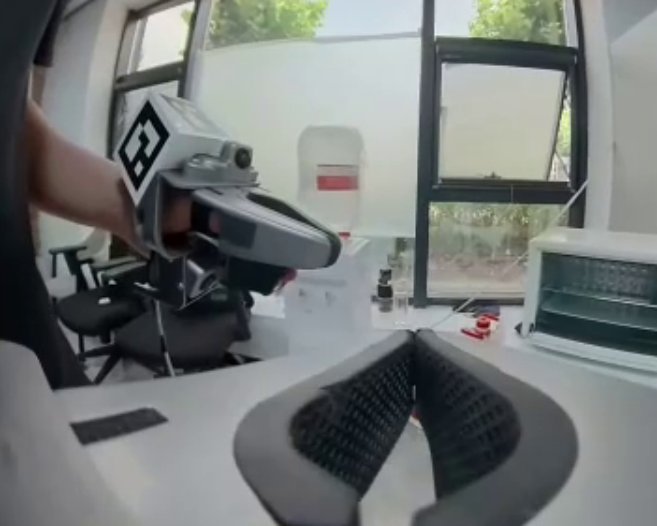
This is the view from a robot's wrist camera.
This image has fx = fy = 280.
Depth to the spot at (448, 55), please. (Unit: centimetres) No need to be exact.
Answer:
120 cm
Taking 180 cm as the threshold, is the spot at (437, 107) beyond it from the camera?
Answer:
no
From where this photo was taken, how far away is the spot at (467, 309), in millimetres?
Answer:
1518 mm
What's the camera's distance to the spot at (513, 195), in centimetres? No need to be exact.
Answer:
129 cm
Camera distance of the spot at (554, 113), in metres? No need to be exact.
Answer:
1.15 m
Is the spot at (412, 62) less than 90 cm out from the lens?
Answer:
no
